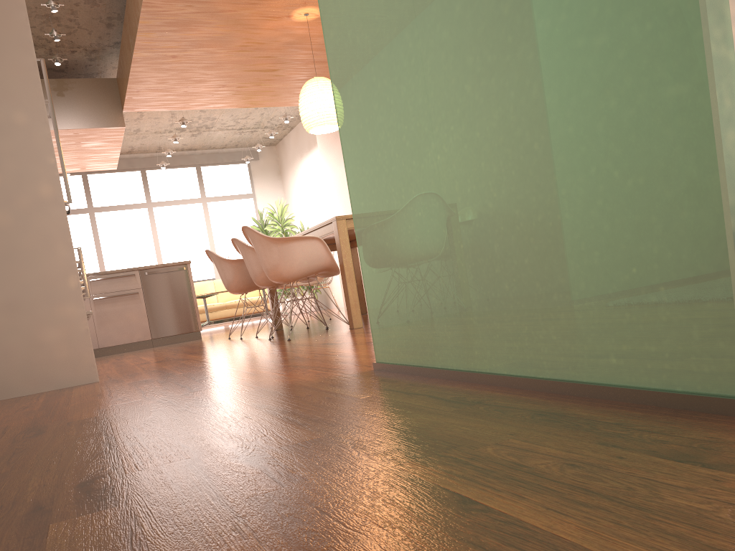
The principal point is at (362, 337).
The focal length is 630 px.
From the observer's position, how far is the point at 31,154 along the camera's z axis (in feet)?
11.2

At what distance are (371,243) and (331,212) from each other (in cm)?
712

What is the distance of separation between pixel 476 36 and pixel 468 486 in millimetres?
999

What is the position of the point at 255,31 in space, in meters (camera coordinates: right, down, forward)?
(-1.00, -2.85, 5.91)

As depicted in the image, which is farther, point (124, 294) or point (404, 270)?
point (124, 294)

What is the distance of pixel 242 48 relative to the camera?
6239 mm

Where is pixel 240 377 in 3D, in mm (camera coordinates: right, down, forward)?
(-504, 165, 2613)

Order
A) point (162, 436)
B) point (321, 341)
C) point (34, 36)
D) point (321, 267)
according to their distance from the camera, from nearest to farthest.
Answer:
point (162, 436) → point (321, 341) → point (321, 267) → point (34, 36)

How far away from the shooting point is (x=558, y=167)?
1214 mm

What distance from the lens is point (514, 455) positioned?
3.10 feet

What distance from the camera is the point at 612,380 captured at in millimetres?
1186

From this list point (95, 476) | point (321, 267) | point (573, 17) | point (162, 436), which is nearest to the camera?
point (573, 17)

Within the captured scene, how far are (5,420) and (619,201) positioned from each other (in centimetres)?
230

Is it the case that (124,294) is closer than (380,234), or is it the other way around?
(380,234)

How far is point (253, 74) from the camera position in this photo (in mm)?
6979

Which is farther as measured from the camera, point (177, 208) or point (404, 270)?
point (177, 208)

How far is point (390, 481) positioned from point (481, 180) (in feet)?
2.64

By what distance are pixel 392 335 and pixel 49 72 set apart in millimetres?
7415

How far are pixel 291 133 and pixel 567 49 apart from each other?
11.4m

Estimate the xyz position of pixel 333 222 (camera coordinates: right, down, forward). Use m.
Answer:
(-0.21, -0.82, 4.53)

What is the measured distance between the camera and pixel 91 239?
11.4m

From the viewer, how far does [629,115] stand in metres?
1.05

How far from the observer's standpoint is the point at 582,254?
1.20m
